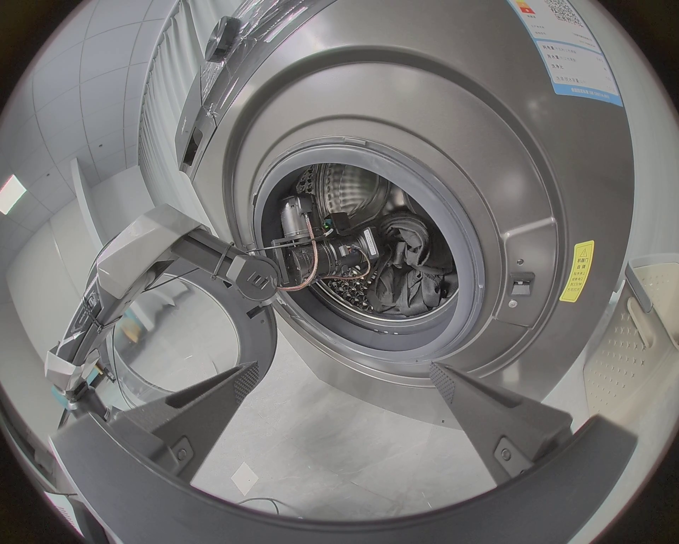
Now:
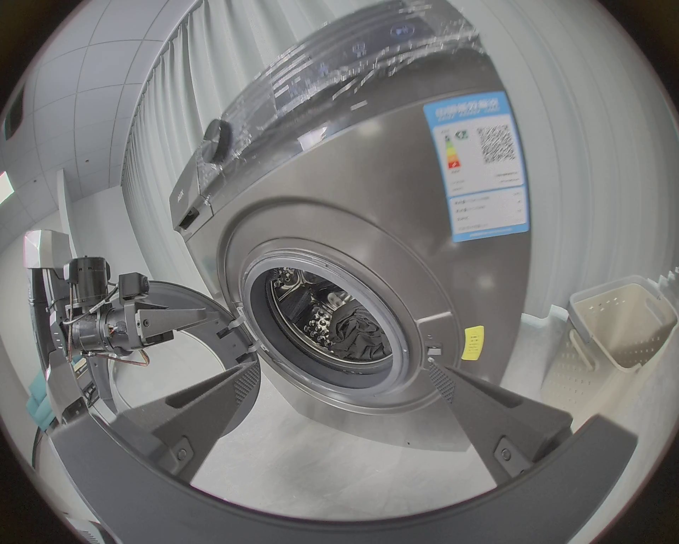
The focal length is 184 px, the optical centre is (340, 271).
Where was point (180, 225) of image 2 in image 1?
[185, 161]
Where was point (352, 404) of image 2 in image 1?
[382, 371]
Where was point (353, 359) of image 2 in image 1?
[390, 316]
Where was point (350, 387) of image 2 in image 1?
[385, 350]
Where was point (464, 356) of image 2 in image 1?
[563, 295]
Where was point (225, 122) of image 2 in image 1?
[234, 19]
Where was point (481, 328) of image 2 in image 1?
[591, 246]
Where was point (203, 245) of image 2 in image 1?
[207, 174]
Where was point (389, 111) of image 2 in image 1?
out of view
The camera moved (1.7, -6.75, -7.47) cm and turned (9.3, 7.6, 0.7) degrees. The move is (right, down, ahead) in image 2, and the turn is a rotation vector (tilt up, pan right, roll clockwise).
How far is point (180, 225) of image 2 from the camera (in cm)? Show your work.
Same point in image 1: (185, 161)
Lens distortion: too large to triangulate
Depth by eye ≈ 32.4 cm
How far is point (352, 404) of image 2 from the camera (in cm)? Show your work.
Same point in image 1: (382, 371)
Lens distortion: too large to triangulate
Depth by eye ≈ 36.0 cm
